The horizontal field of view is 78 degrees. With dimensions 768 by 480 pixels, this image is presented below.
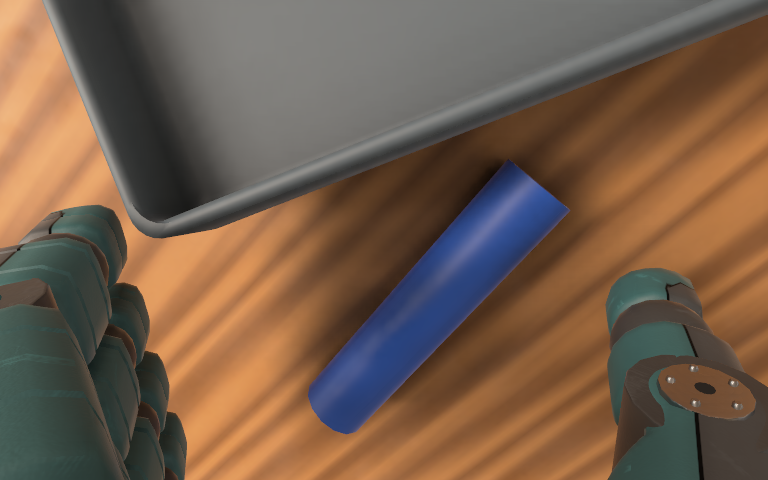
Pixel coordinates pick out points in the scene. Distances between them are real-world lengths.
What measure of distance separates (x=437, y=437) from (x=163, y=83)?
0.212 meters

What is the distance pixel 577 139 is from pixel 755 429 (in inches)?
5.11

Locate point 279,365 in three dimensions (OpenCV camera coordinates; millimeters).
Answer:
(-54, 65, 242)

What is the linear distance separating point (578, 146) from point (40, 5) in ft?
0.739

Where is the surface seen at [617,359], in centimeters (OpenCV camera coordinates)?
(6.6, 3.4, 13.3)

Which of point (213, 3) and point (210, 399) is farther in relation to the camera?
point (210, 399)

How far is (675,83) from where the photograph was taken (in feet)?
0.616

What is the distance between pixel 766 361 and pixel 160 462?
0.268 m

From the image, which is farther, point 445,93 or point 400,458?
point 400,458

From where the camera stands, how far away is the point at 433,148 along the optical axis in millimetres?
201

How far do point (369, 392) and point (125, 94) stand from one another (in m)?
0.148

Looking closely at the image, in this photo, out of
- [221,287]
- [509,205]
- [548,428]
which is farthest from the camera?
[548,428]

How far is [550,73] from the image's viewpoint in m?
0.117

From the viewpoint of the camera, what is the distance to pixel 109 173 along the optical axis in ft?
0.691

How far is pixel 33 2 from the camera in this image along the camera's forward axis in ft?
0.615

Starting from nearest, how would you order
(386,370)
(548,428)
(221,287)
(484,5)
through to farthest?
1. (484,5)
2. (386,370)
3. (221,287)
4. (548,428)

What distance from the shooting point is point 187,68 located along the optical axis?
159 millimetres

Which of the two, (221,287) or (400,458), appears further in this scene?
(400,458)

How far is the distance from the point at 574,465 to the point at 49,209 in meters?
0.295

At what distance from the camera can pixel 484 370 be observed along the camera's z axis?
0.781 ft

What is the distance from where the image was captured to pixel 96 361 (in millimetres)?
118

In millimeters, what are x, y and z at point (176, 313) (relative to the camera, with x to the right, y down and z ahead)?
(-103, 37, 234)

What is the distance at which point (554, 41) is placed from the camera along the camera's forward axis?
143 mm
